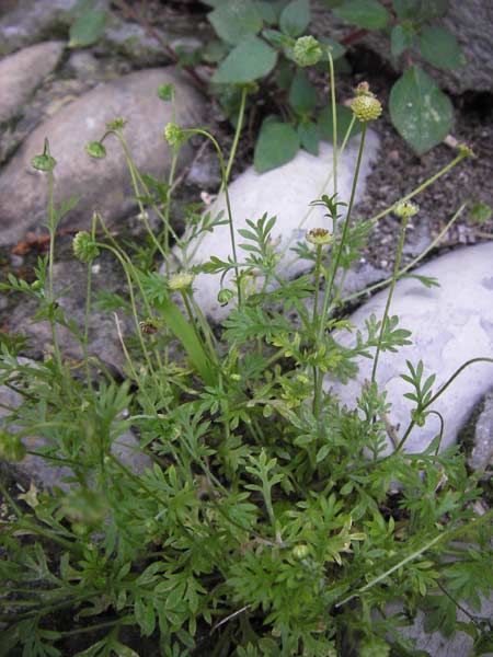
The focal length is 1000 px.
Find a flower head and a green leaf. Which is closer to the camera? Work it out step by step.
Flower head: pixel (365, 104), depth ≈ 21.4 cm
Green leaf: pixel (420, 110), depth ≈ 29.8 cm
Compare the depths: 21.4 < 29.8
Answer: flower head
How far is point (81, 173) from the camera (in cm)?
32.0
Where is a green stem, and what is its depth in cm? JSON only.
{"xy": [389, 298], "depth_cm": 22.4}
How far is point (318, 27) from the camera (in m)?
0.340
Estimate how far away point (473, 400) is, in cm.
25.9
